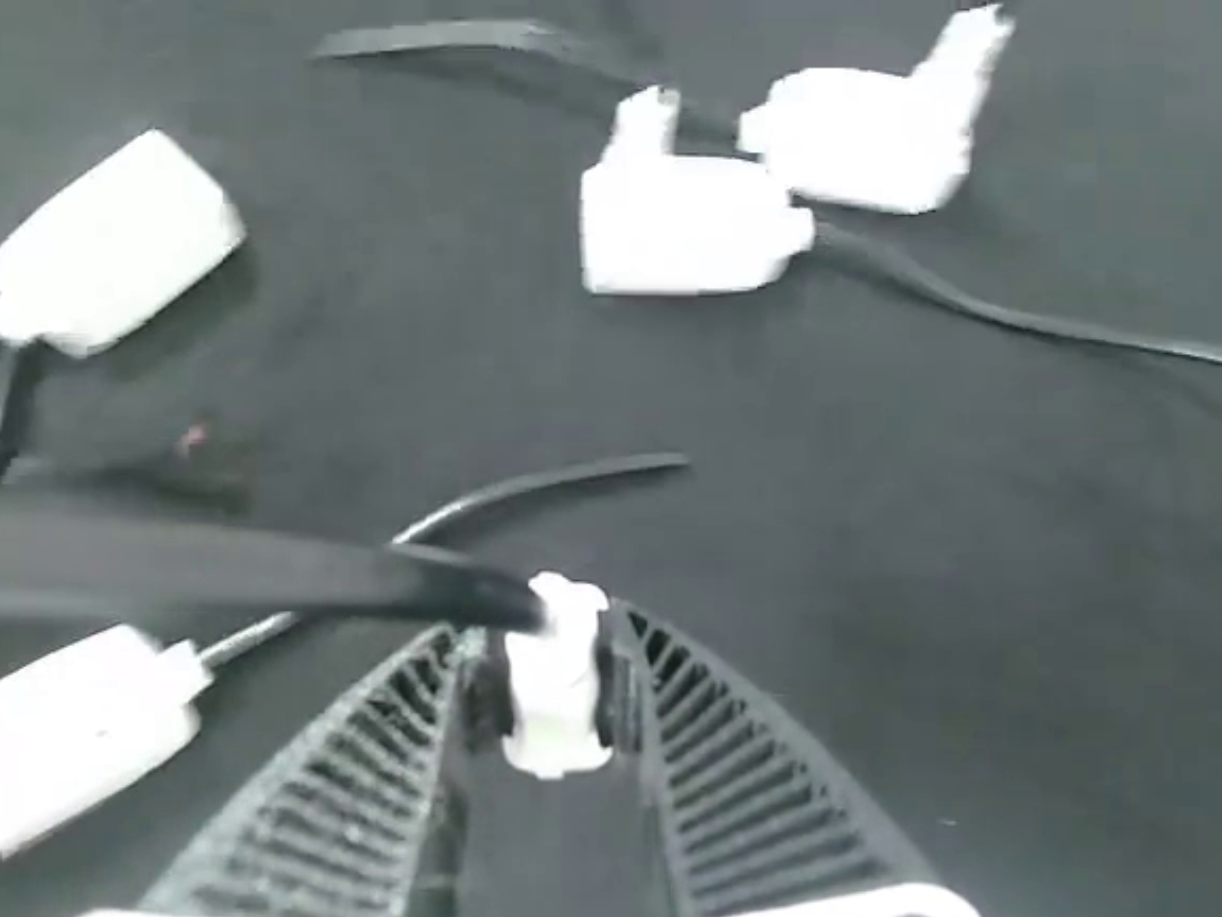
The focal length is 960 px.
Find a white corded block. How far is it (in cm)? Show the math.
Position in the image: (868, 139)
Opposite edges: (871, 72), (922, 211)
Size in the image = √((922 - 871)² + (211 - 72)²) = 148 px
Real size ≈ 3.9 cm
Depth = focal length · real size / size in the image = 960 · 3.9 / 148 = 25.3 cm
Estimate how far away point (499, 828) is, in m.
0.218
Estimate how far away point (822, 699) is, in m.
0.232
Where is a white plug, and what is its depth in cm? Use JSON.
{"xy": [143, 223], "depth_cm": 23.0}
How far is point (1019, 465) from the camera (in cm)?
25.2
